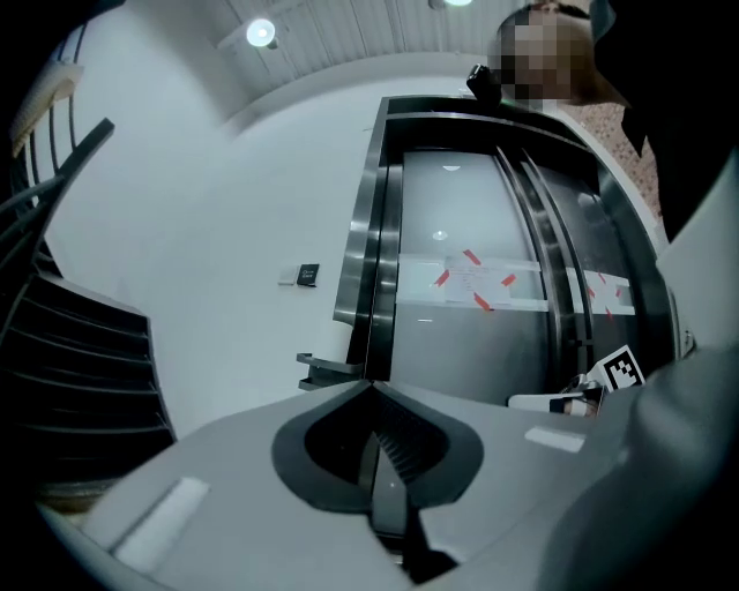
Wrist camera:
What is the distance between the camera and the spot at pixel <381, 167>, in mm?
~812 mm
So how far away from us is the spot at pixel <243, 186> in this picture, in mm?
~1090 mm
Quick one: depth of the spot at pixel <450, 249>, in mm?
~773 mm
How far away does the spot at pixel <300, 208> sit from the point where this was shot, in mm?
~811 mm
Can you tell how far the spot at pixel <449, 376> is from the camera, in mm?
~616 mm
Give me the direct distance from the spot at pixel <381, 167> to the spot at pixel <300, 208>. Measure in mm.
~480 mm
